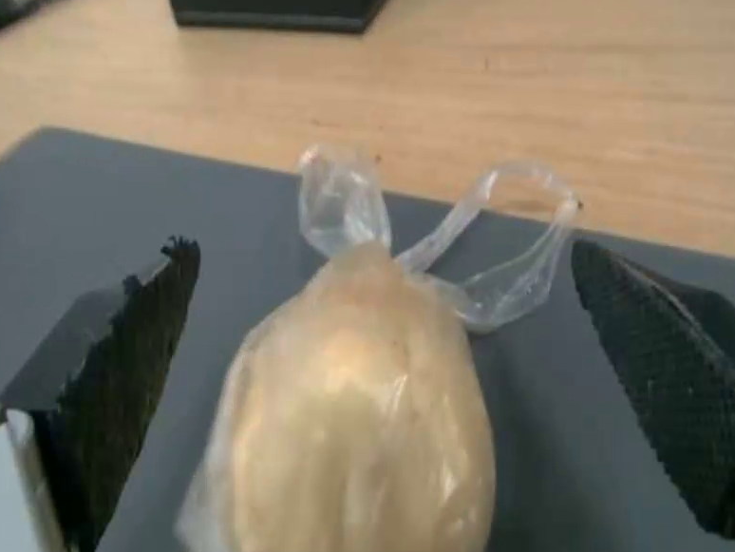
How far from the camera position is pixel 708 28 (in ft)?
0.875

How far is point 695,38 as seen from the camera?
0.864 ft

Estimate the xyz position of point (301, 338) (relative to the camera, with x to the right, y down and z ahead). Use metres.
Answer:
(-0.017, 0.012, 0.116)

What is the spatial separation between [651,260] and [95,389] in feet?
0.605

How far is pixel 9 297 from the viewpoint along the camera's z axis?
0.222 metres

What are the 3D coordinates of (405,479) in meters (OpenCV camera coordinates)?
(0.008, 0.035, 0.107)

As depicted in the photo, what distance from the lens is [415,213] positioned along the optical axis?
210 mm

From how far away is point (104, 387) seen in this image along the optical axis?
8.3 centimetres

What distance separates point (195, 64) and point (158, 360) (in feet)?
0.975

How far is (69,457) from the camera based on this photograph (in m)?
0.074

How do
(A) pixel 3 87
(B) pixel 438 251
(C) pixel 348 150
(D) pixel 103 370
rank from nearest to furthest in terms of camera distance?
1. (D) pixel 103 370
2. (B) pixel 438 251
3. (C) pixel 348 150
4. (A) pixel 3 87

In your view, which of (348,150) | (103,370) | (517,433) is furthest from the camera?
(348,150)

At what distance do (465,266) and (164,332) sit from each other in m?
0.121

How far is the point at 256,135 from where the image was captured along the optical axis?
0.274 metres

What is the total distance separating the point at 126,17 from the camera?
44.3 cm

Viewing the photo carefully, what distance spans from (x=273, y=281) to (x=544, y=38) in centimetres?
21.1

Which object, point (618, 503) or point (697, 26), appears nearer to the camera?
point (618, 503)

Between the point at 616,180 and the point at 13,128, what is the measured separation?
1.333ft

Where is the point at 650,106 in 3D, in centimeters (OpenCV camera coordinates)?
(14.3, -6.4, 23.3)

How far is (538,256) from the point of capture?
18.6 centimetres

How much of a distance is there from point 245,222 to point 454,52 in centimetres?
16.2

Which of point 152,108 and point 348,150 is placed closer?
point 348,150

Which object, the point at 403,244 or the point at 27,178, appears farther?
the point at 27,178
